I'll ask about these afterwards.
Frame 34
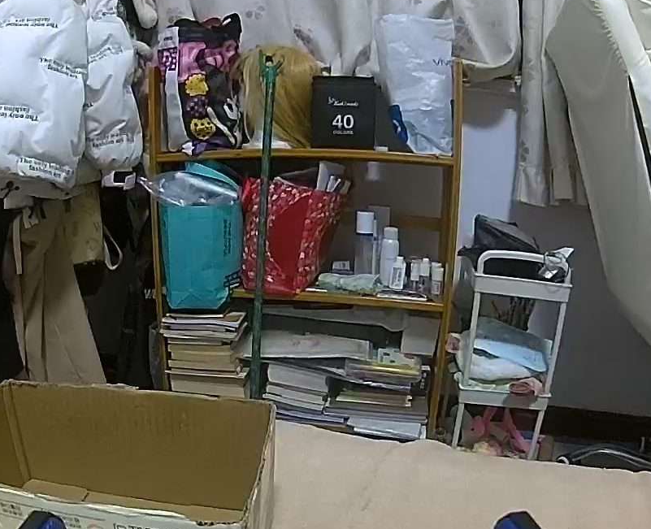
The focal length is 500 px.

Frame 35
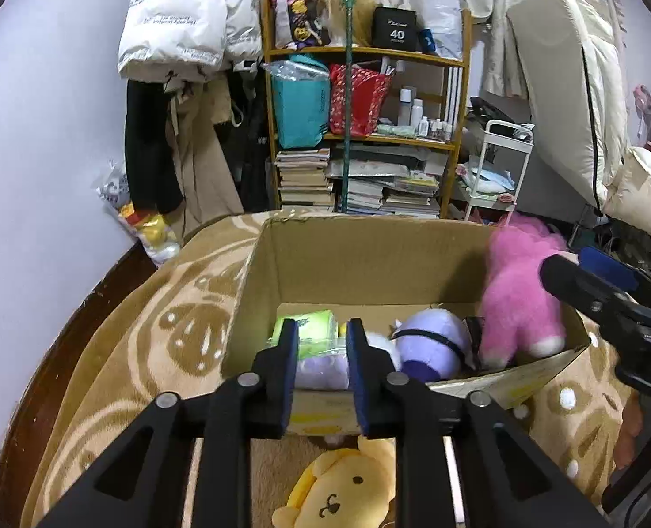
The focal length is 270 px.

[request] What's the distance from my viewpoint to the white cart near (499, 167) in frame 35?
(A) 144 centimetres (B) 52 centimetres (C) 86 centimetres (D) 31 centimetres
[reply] C
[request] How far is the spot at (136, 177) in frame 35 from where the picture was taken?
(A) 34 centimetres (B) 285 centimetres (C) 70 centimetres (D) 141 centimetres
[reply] C
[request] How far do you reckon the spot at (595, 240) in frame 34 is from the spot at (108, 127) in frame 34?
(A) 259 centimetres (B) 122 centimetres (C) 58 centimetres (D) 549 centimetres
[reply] B
